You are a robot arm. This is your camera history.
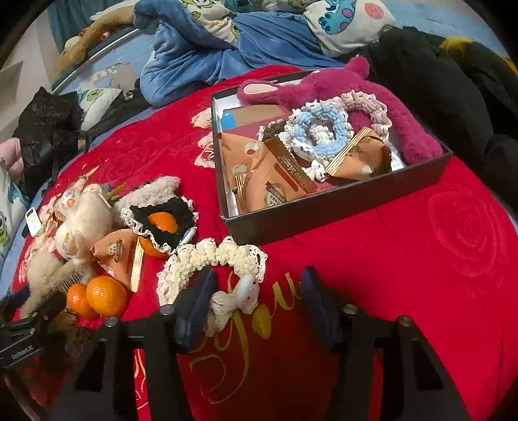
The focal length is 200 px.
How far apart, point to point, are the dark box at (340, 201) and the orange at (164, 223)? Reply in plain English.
130 mm or so.
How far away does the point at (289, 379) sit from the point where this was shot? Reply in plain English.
Roughly 77 mm from the viewpoint.
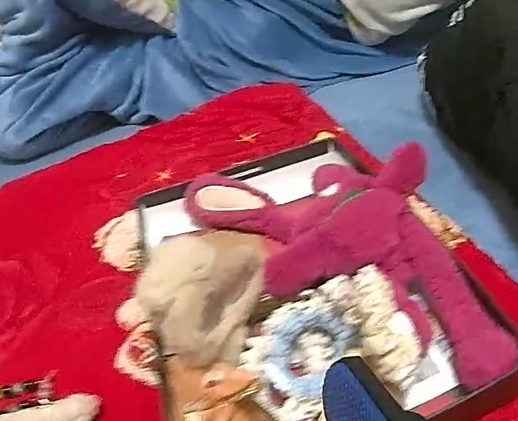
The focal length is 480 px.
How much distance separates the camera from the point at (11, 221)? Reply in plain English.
Depth: 551 mm.
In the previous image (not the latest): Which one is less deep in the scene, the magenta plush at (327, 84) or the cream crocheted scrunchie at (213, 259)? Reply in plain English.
Closer: the cream crocheted scrunchie
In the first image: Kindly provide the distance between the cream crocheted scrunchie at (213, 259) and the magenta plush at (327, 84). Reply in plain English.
Close to 216 mm.
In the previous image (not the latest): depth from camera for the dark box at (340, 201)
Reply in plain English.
123 mm.
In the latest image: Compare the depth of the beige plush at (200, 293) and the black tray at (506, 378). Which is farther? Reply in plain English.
the beige plush
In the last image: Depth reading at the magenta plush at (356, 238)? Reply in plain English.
Roughly 320 mm from the viewpoint.
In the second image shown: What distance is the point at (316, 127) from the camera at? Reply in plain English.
I'd estimate 594 mm.
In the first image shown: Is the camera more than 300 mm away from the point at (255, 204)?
no
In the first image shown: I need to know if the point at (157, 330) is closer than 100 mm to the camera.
yes
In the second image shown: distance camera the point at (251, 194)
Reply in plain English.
Roughly 435 mm.
